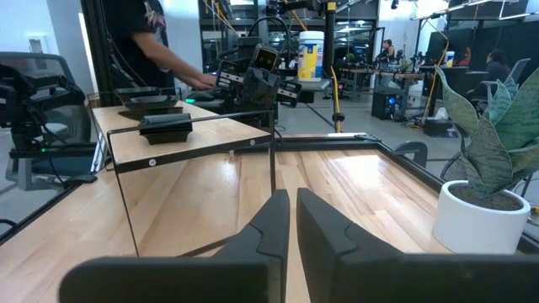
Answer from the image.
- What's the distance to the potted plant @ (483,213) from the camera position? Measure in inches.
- 13.0 inches
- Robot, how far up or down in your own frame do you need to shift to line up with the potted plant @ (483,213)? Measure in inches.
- down 5.1 inches
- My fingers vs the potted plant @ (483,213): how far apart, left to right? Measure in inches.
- right 10.0 inches
